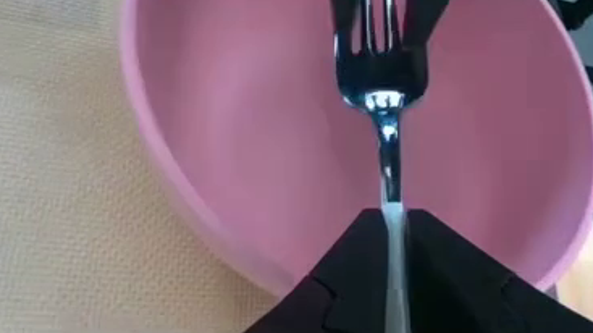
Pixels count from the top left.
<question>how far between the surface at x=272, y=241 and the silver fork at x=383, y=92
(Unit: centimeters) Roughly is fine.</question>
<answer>Around 9 cm.</answer>
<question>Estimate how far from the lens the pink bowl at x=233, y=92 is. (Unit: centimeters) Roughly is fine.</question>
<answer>Around 21 cm.</answer>
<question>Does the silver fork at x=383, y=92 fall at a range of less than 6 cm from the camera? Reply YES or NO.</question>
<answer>NO.</answer>
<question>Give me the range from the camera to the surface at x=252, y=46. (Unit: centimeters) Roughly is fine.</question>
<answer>Around 21 cm.</answer>
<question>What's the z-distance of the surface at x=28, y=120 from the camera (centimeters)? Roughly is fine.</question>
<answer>Around 18 cm.</answer>
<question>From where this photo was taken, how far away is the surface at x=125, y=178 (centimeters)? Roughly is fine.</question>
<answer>Around 19 cm.</answer>
